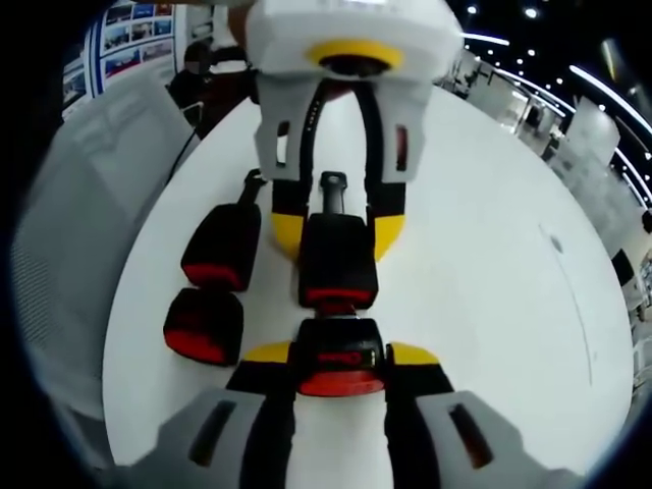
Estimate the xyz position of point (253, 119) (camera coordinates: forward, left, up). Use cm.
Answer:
(35.3, 15.8, 25.9)

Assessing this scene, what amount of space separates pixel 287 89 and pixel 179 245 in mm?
168

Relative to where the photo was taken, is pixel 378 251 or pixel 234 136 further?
pixel 234 136

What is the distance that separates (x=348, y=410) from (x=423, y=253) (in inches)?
5.64

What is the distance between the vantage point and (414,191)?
0.24 m

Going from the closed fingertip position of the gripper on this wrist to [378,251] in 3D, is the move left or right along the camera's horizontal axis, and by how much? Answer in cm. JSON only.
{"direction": "right", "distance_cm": 2.9}

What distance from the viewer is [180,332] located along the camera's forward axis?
9.6 centimetres

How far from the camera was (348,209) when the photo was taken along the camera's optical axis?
0.21 meters

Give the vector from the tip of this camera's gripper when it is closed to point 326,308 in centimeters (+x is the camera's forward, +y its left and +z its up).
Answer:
(0.0, 0.8, 2.7)

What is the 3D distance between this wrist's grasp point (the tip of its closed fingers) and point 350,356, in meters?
0.03

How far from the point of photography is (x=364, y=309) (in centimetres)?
14.2

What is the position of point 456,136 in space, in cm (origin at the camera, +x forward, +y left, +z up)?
(40.8, -30.3, 27.7)

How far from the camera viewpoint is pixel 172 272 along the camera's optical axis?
0.496 ft

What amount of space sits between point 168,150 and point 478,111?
1330 mm

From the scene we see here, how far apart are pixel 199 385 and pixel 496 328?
0.788 feet

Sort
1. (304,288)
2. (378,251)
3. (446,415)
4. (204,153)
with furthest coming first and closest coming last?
(204,153) > (378,251) > (304,288) > (446,415)

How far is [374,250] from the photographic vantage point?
5.89 inches

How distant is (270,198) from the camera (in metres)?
0.21

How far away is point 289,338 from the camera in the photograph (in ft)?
0.43

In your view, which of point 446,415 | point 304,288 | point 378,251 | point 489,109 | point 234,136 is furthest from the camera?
point 489,109

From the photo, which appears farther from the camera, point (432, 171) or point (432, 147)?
point (432, 147)

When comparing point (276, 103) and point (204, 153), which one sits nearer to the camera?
point (276, 103)

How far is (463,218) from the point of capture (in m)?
0.22

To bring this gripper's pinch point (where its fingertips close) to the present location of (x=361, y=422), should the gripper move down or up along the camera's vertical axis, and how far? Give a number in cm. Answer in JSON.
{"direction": "down", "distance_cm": 4.6}

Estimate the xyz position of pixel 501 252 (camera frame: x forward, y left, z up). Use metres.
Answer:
(0.195, -0.197, -0.003)

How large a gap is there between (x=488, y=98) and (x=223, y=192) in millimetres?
2038

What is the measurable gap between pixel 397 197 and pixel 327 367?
0.10 meters
